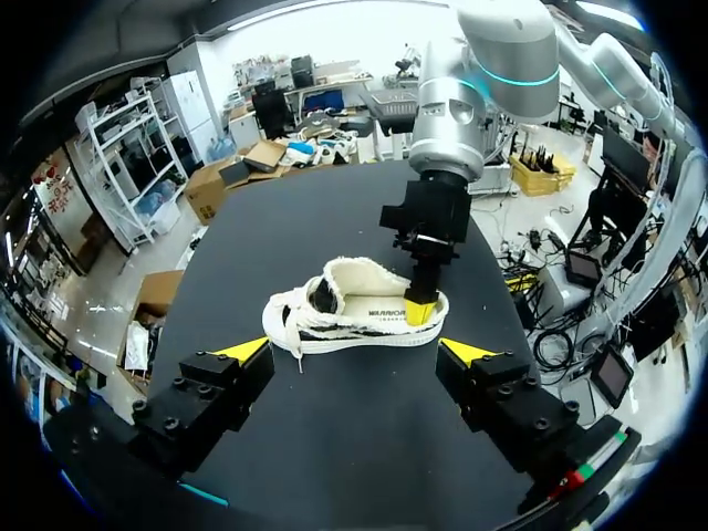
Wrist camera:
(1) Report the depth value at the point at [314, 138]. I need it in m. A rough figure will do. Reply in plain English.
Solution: The range from the camera to the point at [314, 138] is 1.4 metres.
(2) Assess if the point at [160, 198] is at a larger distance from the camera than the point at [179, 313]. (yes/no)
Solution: yes
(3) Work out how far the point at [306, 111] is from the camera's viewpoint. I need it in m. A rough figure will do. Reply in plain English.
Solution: The point at [306, 111] sits 3.5 metres from the camera.
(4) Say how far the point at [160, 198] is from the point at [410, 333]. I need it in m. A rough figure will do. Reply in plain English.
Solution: The vector from the point at [160, 198] to the point at [410, 333] has a length of 3.4 metres.
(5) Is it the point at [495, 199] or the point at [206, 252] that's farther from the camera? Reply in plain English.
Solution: From the camera's viewpoint, the farther of the point at [495, 199] and the point at [206, 252] is the point at [495, 199].
